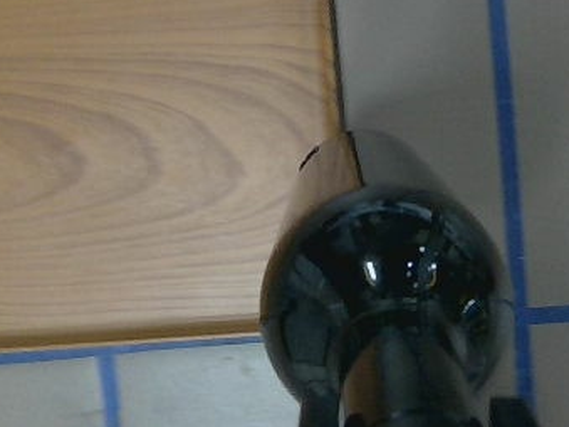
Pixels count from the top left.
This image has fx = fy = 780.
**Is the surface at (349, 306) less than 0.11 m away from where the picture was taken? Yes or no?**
No.

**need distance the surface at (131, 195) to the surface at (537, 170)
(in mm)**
228 mm.

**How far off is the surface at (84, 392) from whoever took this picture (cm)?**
46.5 cm.

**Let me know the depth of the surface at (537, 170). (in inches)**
16.6 in.

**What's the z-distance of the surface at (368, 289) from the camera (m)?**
0.199 m.

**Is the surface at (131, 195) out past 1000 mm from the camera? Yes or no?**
No.

